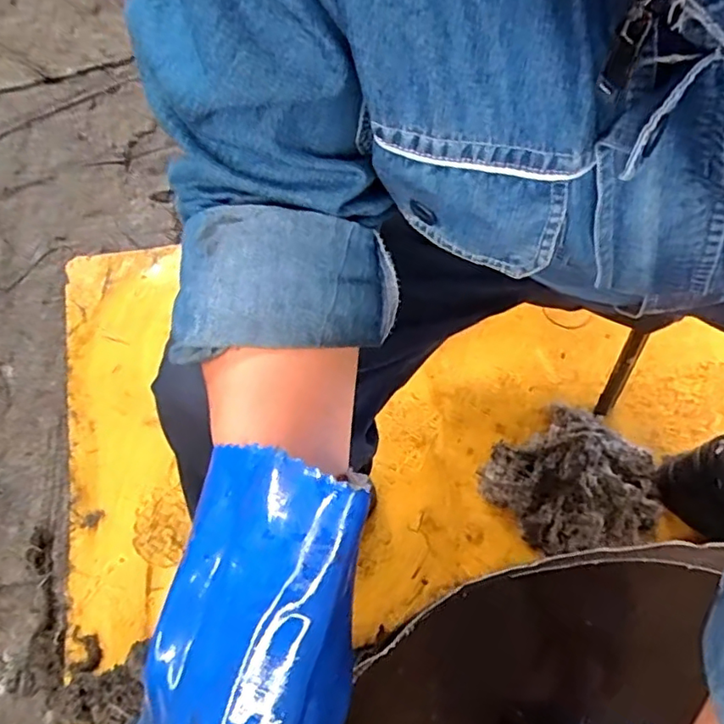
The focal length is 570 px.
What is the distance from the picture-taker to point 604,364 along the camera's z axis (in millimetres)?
799

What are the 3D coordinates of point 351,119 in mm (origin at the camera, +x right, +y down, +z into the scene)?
(-5, -119, 281)

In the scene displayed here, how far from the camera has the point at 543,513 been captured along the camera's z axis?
691mm

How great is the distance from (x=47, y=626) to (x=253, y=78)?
2.321ft

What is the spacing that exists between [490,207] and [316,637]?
0.187 m

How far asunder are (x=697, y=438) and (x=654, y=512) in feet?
0.427

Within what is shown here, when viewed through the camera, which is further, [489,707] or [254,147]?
[489,707]

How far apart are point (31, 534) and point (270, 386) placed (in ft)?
2.077

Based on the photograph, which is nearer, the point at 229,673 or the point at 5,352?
the point at 229,673

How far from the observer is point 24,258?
84.9 cm

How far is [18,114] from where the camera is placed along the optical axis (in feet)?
3.007

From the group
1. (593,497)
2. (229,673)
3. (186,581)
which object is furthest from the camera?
(593,497)

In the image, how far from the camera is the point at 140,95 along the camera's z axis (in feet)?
3.212

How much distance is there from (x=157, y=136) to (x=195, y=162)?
777 mm

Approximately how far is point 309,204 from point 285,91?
0.053 m

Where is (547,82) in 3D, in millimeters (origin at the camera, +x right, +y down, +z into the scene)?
(73, -110, 225)

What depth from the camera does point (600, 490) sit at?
658 mm

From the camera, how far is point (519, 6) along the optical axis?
21.0 cm

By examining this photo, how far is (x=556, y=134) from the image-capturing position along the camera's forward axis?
0.235 metres

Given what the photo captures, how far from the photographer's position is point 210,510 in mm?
245

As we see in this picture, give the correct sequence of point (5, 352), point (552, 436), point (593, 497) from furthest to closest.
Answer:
1. point (5, 352)
2. point (552, 436)
3. point (593, 497)

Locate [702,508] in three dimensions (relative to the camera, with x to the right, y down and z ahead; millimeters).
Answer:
(403, 173, 677)

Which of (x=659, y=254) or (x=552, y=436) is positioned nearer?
(x=659, y=254)
